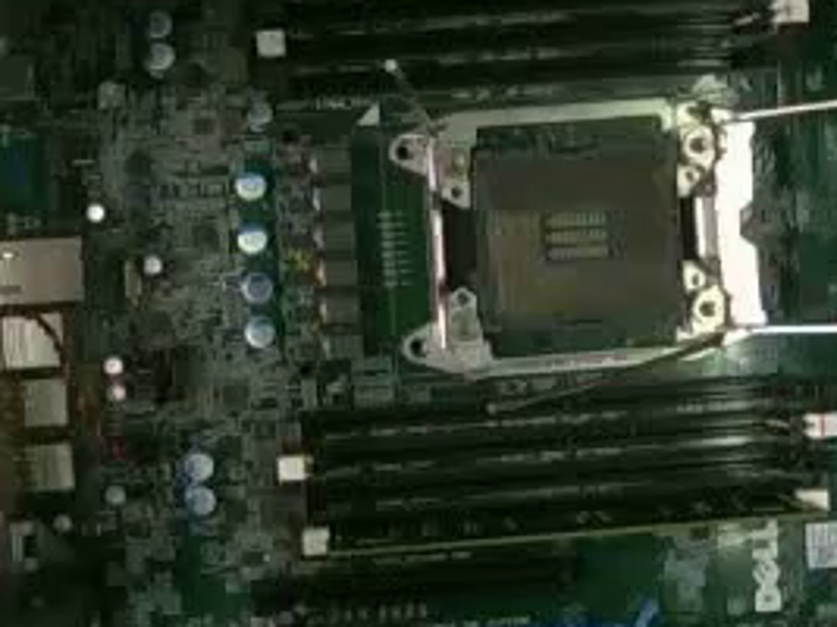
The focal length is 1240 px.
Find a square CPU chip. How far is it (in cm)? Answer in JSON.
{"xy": [578, 214], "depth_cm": 35.0}
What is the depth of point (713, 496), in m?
0.354
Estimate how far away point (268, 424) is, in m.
0.352
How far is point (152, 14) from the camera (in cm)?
34.5
